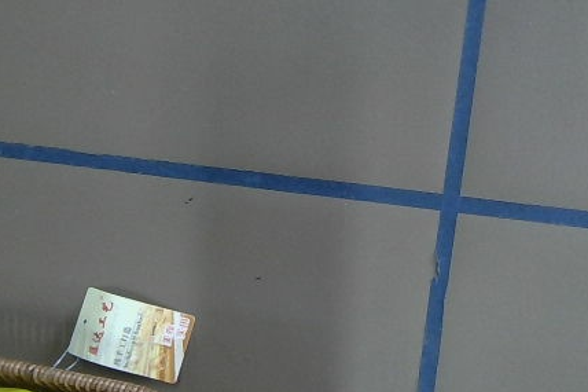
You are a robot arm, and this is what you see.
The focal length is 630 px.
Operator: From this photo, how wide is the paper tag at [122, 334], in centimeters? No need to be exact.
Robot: 4 centimeters
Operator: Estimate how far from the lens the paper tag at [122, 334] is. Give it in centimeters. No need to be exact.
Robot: 39 centimeters
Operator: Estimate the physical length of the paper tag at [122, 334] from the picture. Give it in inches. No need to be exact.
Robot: 3 inches
